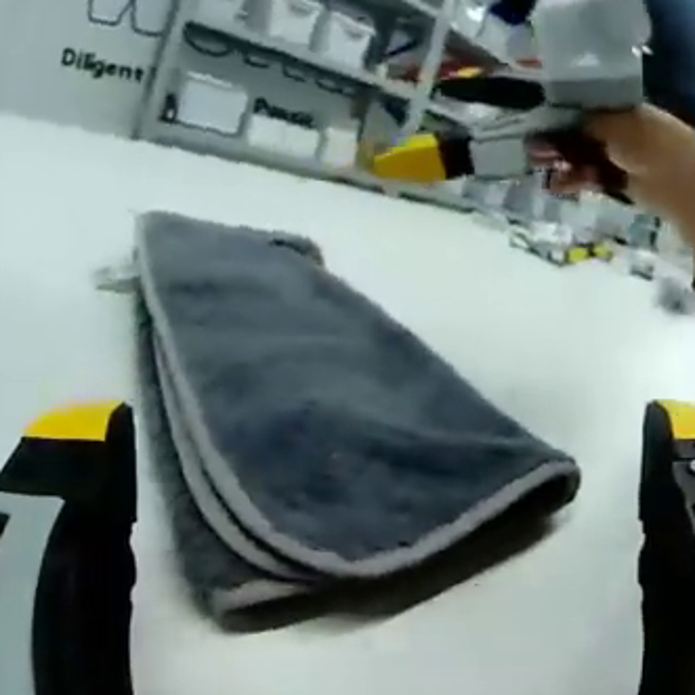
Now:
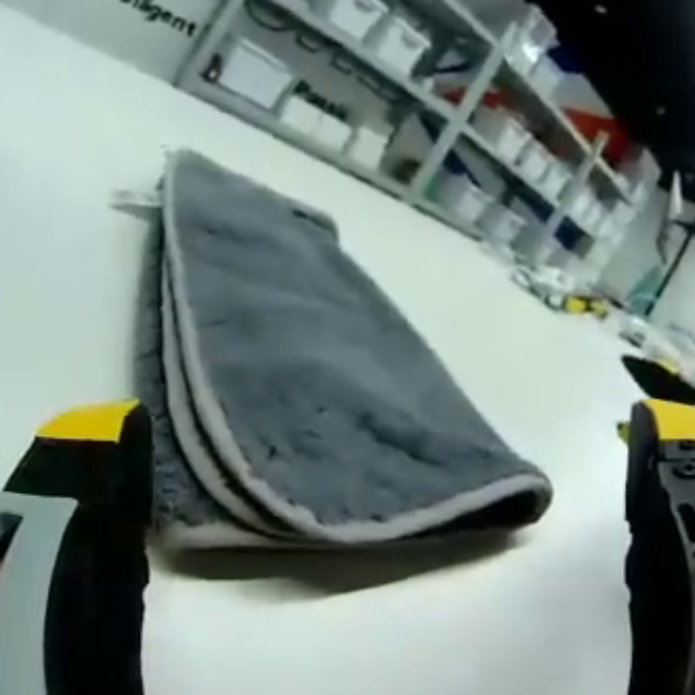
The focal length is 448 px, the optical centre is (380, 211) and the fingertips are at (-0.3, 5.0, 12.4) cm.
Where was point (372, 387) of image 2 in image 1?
[376, 411]
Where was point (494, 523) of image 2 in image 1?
[526, 514]
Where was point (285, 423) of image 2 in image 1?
[296, 471]
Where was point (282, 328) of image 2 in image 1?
[277, 373]
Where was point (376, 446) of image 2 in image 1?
[390, 471]
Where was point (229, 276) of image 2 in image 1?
[218, 332]
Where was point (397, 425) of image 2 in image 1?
[407, 445]
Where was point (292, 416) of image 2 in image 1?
[302, 462]
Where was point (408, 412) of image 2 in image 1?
[416, 429]
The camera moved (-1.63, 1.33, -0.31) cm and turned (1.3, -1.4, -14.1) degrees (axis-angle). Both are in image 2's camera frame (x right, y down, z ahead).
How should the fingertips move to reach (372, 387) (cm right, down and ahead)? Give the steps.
In image 1: (376, 411)
Lens distortion: too large to triangulate
Depth ~ 19.6 cm
Right of the camera ~ -0.4 cm
Down from the camera ~ 8.1 cm
Offset = (right, down, depth) - fingertips = (-0.4, 8.1, 19.6) - (-0.3, 5.0, 12.4) = (-0.1, 3.1, 7.2) cm
Is that point where the fingertips would close? no
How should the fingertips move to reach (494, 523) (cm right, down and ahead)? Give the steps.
In image 1: (526, 514)
Lens distortion: too large to triangulate
Depth ~ 16.7 cm
Right of the camera ~ 5.3 cm
Down from the camera ~ 14.6 cm
Offset = (right, down, depth) - fingertips = (5.3, 14.6, 16.7) - (-0.3, 5.0, 12.4) = (5.6, 9.6, 4.3) cm
Is that point where the fingertips would close? no
